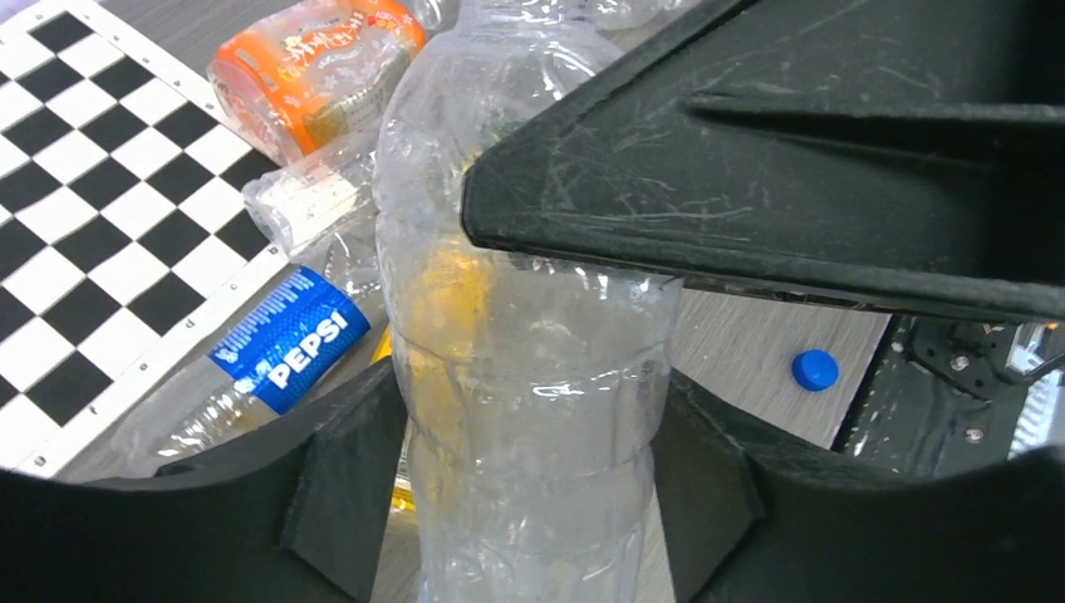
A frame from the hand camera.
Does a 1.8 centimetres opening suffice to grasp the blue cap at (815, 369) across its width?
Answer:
No.
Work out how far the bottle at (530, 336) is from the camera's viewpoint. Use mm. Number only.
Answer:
100
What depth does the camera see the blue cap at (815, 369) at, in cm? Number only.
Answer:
39.7
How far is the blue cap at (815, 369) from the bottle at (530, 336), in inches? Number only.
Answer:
14.4
